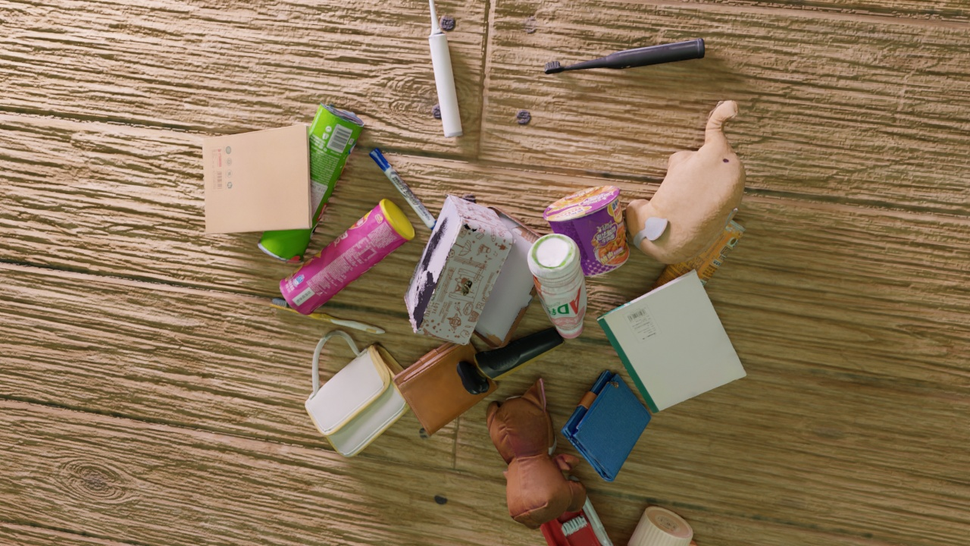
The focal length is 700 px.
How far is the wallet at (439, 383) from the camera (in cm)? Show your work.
Edges: (401, 395), (476, 351)
True size across the line of sight ≈ 13.3 cm
Size in pixels = sqrt((476 - 401)^2 + (395 - 351)^2) = 87 px
Distance from the camera = focal length * true size / size in pixels = 700 * 13.3 / 87 = 107.0 cm
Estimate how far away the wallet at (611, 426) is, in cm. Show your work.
Edges: (630, 388), (584, 459)
True size across the line of sight ≈ 12.3 cm
Size in pixels = sqrt((630 - 584)^2 + (459 - 388)^2) = 85 px
Distance from the camera = focal length * true size / size in pixels = 700 * 12.3 / 85 = 101.3 cm
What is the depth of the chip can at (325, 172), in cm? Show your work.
Edges: (345, 110), (279, 259)
True size across the line of sight ≈ 24.0 cm
Size in pixels = sqrt((345 - 279)^2 + (259 - 110)^2) = 163 px
Distance from the camera = focal length * true size / size in pixels = 700 * 24.0 / 163 = 103.1 cm
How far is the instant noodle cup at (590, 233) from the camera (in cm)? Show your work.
Edges: (576, 192), (608, 272)
True size across the line of sight ≈ 12.0 cm
Size in pixels = sqrt((608 - 576)^2 + (272 - 192)^2) = 86 px
Distance from the camera = focal length * true size / size in pixels = 700 * 12.0 / 86 = 97.7 cm
